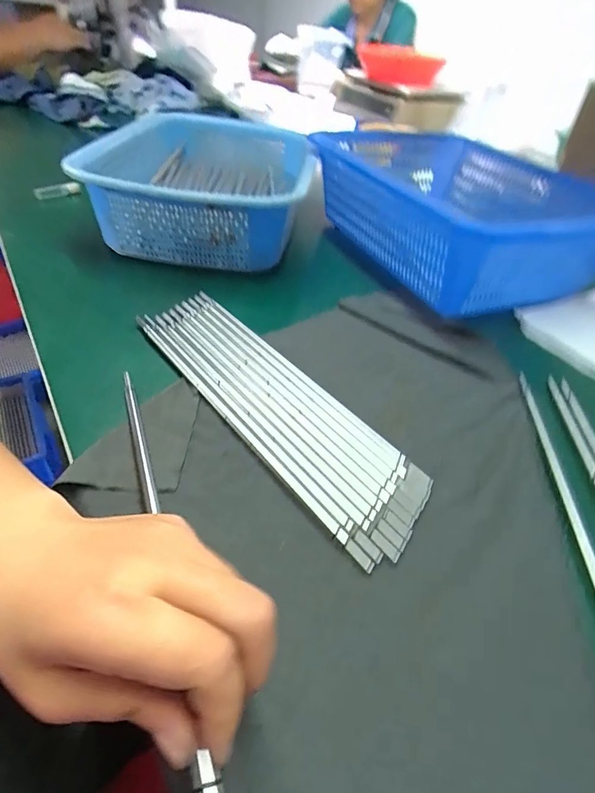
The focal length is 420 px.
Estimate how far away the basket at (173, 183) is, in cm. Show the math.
Opposite edges: (60, 164), (304, 198)
Real size: about 31.0 cm
Size in pixels = sqrt((304 - 60)^2 + (198 - 164)^2) = 246 px
Depth = focal length * real size / size in pixels = 420 * 31.0 / 246 = 52.9 cm
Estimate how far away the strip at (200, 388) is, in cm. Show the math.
Opposite edges: (138, 324), (375, 565)
Real size: about 23.9 cm
Size in pixels = sqrt((375 - 138)^2 + (565 - 324)^2) = 338 px
Depth = focal length * real size / size in pixels = 420 * 23.9 / 338 = 29.7 cm
